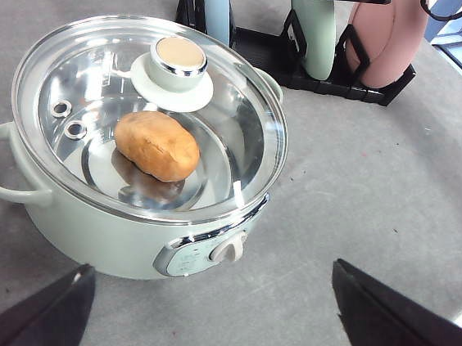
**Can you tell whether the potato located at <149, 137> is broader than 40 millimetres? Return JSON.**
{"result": true}

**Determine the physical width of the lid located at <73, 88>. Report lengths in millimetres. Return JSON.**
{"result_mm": 239}

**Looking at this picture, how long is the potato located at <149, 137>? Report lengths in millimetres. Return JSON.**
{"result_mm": 90}

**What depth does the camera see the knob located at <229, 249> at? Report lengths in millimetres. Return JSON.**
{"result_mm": 325}

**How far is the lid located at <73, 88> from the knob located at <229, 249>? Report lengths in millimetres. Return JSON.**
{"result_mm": 220}

